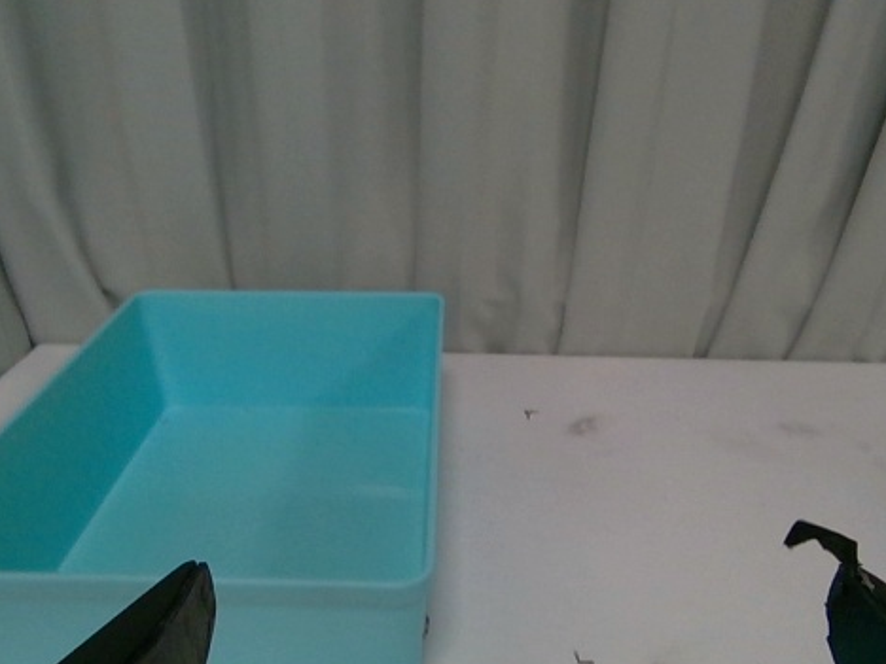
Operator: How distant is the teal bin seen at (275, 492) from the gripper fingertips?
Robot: approx. 0.445 meters
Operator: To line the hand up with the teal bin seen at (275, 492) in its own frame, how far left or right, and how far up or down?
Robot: left 0.121 meters, then down 0.246 meters
